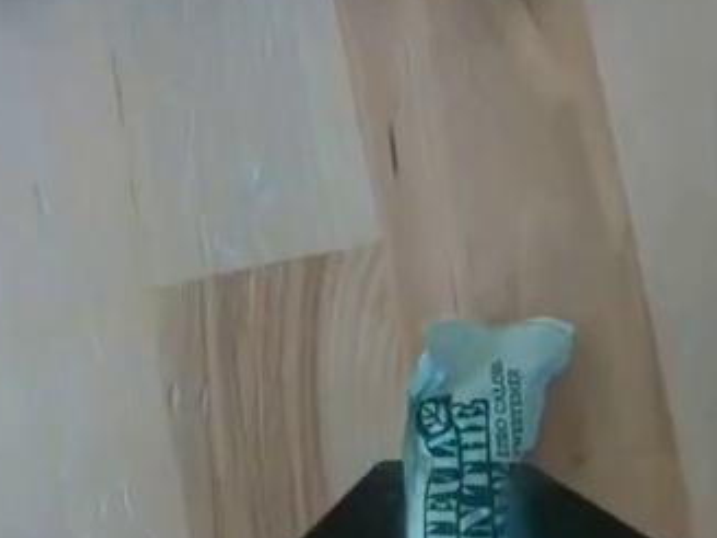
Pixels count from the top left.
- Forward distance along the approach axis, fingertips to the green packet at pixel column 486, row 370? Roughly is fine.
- Something like 1 centimetre.
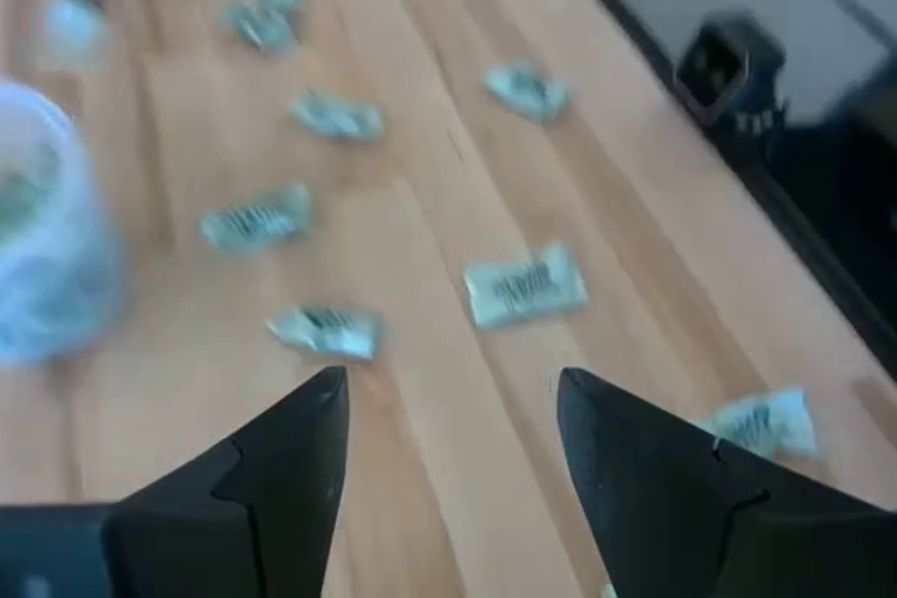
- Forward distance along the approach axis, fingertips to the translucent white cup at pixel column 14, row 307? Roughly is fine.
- Something like 9 centimetres.
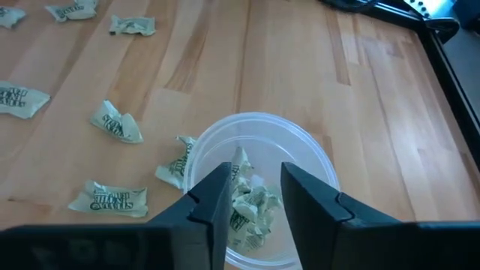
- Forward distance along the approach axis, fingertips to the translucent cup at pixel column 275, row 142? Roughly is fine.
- Something like 9 centimetres.
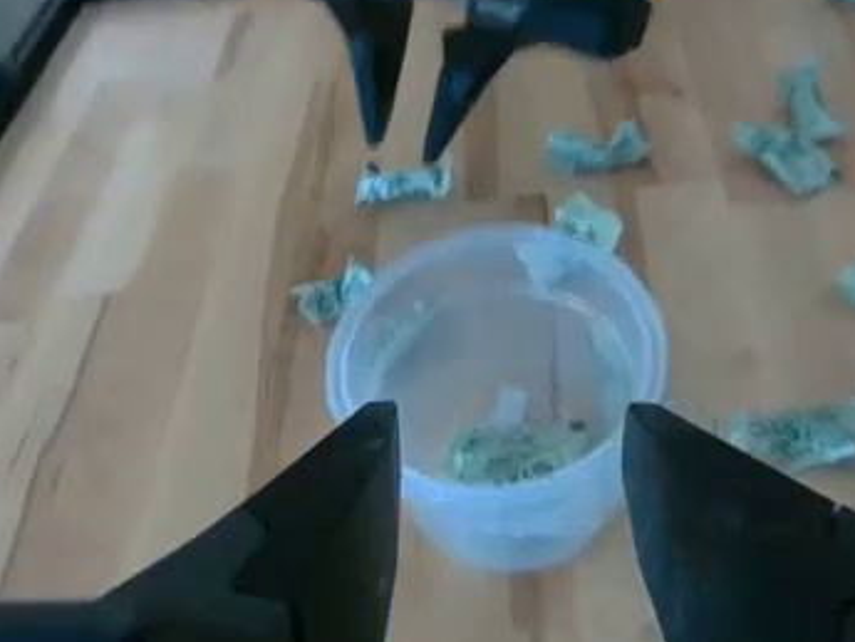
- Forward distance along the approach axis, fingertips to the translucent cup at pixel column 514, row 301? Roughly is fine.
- Something like 19 centimetres.
